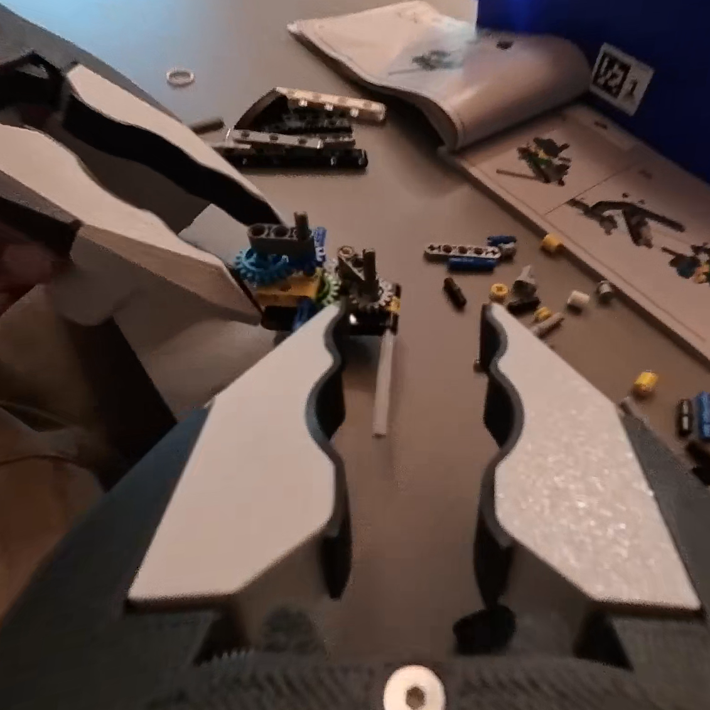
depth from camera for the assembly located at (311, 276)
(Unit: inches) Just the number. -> 7.7
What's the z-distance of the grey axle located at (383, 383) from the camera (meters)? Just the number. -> 0.203
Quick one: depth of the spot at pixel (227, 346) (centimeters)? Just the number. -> 22.1
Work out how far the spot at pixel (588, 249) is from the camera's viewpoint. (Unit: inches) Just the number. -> 10.0
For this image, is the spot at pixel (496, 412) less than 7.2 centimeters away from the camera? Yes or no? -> no
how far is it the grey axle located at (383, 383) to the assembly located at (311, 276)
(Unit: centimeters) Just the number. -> 5.0
